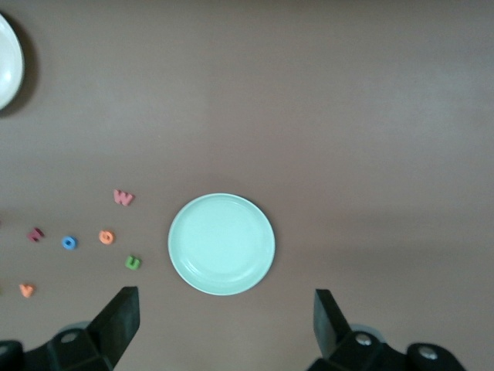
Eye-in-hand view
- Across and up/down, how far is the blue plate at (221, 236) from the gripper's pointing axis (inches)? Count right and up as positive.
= (-1.5, -3.3)
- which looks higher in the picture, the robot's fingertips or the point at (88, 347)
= The robot's fingertips
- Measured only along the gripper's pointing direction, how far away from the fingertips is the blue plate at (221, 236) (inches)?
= 16.0
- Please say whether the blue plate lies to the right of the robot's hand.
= Nope
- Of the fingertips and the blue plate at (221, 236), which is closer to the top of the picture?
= The blue plate at (221, 236)
